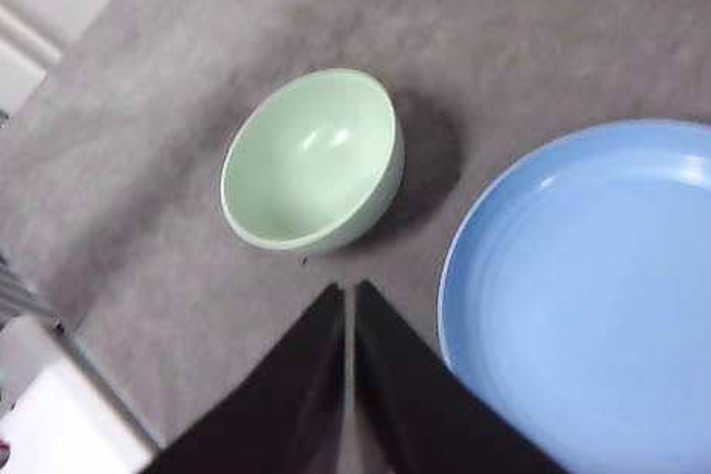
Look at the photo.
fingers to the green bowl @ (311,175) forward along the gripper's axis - 36.7 centimeters.
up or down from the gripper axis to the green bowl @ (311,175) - Down.
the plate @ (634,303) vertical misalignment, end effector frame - Down by 13.9 centimeters.
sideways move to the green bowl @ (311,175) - Left by 2.6 centimeters.
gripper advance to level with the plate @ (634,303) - 20.3 centimeters.
